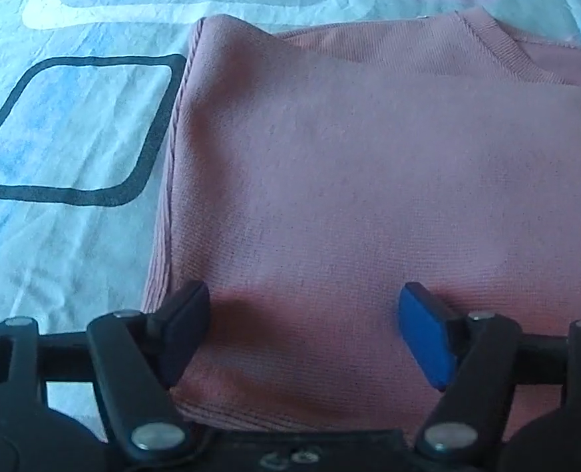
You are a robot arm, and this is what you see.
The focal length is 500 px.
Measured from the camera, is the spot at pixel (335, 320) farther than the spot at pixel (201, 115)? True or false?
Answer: False.
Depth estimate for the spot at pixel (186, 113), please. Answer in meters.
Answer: 0.205
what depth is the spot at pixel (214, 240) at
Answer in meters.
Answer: 0.177
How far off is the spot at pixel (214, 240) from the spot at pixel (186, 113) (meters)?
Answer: 0.063
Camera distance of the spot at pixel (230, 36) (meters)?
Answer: 0.223
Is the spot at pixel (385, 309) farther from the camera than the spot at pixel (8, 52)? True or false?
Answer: False.
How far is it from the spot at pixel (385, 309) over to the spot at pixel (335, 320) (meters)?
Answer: 0.017
